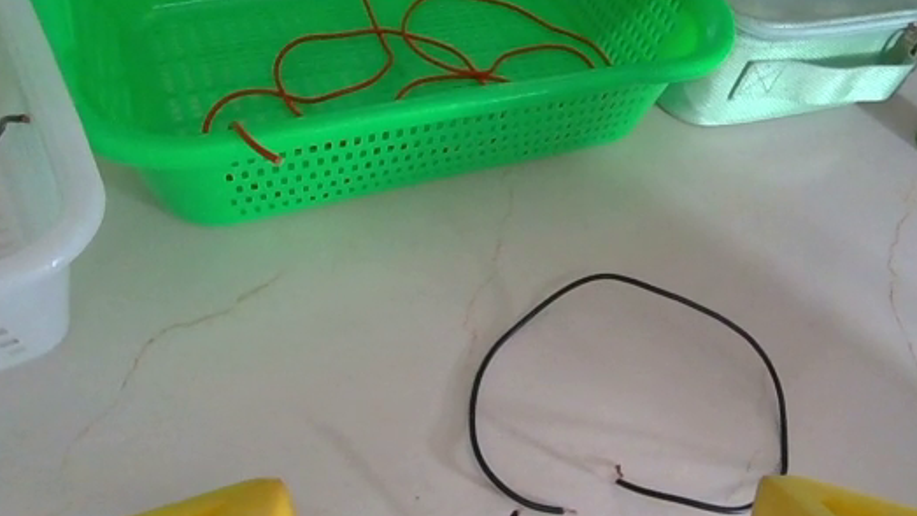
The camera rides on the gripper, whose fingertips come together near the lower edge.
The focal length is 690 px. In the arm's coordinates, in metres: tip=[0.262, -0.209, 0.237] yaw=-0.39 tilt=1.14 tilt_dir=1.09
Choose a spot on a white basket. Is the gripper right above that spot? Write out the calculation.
White basket: pixel (25, 204)
Where the gripper would land: below the picture
Error right in the picture ~ -0.211 m
Error up in the picture ~ 0.204 m
Picture right, in the arm's axes = (cos(yaw), sin(yaw)) = (cos(-0.39), sin(-0.39)) = (0.925, -0.380)
Picture up, in the arm's axes = (-sin(yaw), cos(yaw)) = (0.380, 0.925)
Move = error right * picture right + error up * picture up = -0.211 * (0.925, -0.380) + 0.204 * (0.380, 0.925) = (-0.118, 0.269) m
Target = tip + move = (0.262, -0.209) + (-0.118, 0.269) = (0.144, 0.060) m
Length of the move = sqrt((-0.118)**2 + 0.269**2) = 0.294 m
Lined up (within 0.02 m)? 0.294 >= 0.02, so no
